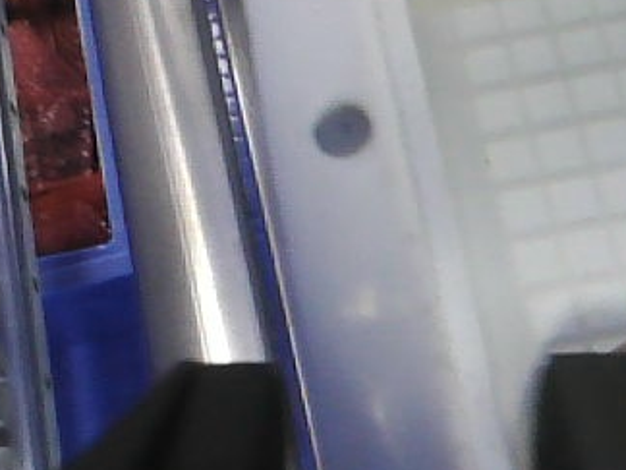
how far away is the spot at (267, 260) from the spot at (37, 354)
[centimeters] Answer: 9.8 centimeters
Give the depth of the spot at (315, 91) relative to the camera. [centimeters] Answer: 12.1 centimeters
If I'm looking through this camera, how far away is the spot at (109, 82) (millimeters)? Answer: 332 millimeters
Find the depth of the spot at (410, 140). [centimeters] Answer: 11.8 centimeters
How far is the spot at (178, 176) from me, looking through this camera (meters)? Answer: 0.317 meters
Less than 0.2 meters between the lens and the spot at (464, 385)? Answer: yes
